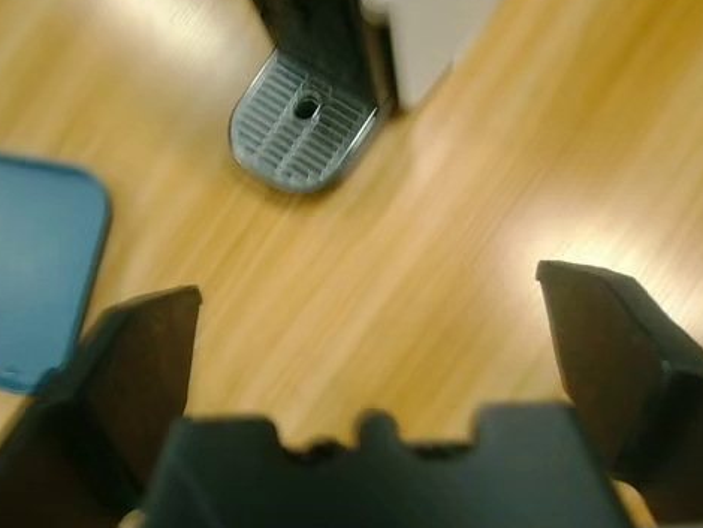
Determine whether the spot at column 406, row 237 is positioned farther from the camera than the spot at column 100, row 54.
[1] No
[2] Yes
[1] No
How far away does the spot at column 90, row 359 sit from the point where this was shot?
[1] 15.2 centimeters
[2] 7.9 centimeters
[2] 7.9 centimeters
hey which is further back, the spot at column 42, row 308 or the spot at column 593, row 358
[1] the spot at column 593, row 358
[2] the spot at column 42, row 308
[2] the spot at column 42, row 308
